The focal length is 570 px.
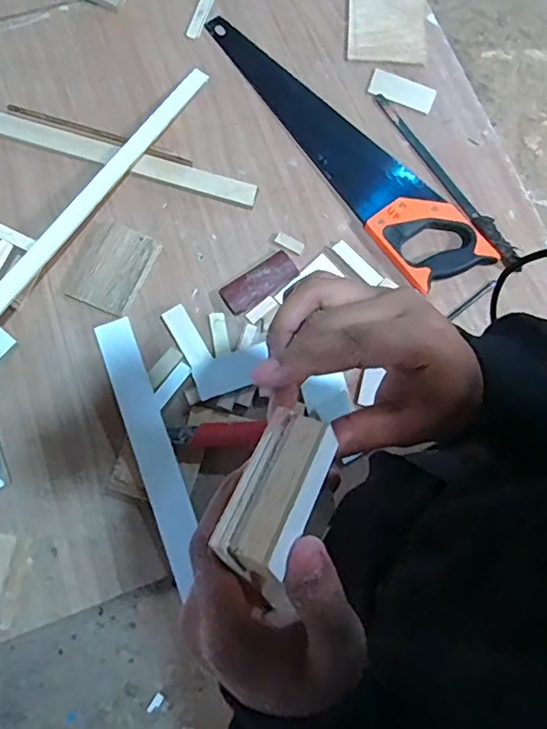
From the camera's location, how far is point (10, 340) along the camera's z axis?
69.4 cm

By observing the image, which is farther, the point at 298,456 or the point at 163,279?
the point at 163,279

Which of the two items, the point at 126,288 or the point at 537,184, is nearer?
the point at 126,288

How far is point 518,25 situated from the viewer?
5.315 feet

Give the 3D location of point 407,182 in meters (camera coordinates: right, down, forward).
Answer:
(0.182, -0.248, 0.739)

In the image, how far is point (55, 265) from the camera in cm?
72.1

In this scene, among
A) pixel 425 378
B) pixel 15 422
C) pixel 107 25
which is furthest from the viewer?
pixel 107 25

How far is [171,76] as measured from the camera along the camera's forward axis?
770 mm

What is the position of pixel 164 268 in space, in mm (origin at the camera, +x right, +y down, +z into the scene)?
(-140, -125, 717)

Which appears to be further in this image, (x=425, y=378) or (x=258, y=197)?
(x=258, y=197)

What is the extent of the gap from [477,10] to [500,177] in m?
1.314

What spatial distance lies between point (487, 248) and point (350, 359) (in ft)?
1.820

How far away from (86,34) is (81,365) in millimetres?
493

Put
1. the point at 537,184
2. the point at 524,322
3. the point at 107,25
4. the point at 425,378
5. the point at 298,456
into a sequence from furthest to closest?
the point at 537,184
the point at 107,25
the point at 524,322
the point at 425,378
the point at 298,456

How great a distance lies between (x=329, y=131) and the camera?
2.482 feet

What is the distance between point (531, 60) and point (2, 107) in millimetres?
1545

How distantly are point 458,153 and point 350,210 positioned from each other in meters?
0.183

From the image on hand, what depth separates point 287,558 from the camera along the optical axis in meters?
0.230

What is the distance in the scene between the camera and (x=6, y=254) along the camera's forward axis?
0.658 m

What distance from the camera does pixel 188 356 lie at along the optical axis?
2.272 ft

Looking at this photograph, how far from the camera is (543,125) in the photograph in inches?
62.49

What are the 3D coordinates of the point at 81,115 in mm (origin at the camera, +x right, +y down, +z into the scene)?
(-265, -344, 746)

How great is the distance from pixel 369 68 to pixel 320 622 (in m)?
0.772
